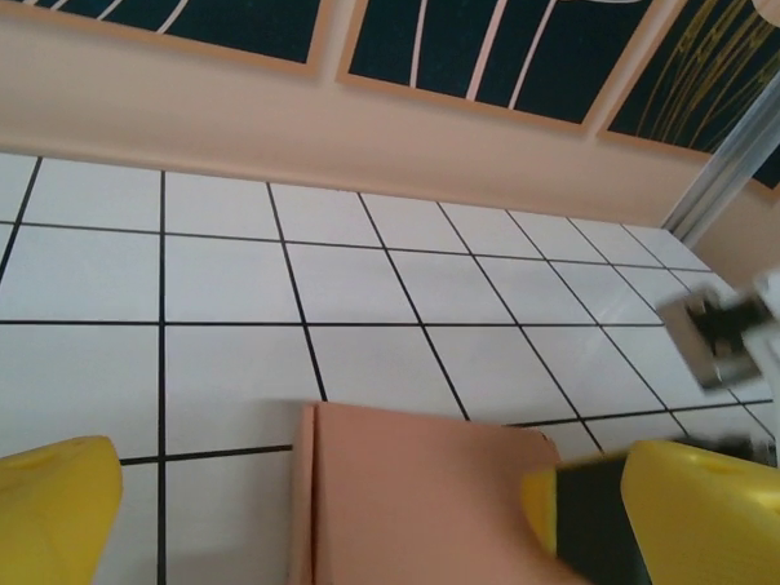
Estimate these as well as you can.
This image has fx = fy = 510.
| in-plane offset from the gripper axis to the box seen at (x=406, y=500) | 0.02 meters to the right, 0.13 meters down |
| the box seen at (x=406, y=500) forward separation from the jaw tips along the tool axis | 0.10 meters |
